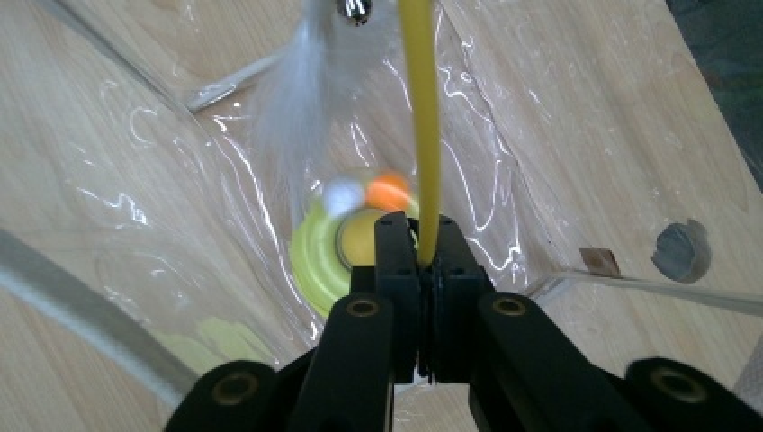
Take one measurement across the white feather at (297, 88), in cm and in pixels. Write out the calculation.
True span ~ 6.4 cm
Edge pixels: (268, 72), (348, 116)
Span in pixels = sqrt((348 - 268)**2 + (116 - 72)**2) = 91 px
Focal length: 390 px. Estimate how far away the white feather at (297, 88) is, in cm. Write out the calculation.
Depth = focal length * true span / span in pixels = 390 * 6.4 / 91 = 27.4 cm
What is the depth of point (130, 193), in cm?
25.9
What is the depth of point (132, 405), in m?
0.25
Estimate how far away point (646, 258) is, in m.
0.31
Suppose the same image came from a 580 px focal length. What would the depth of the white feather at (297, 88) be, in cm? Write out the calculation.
Depth = focal length * true span / span in pixels = 580 * 6.4 / 91 = 40.8 cm
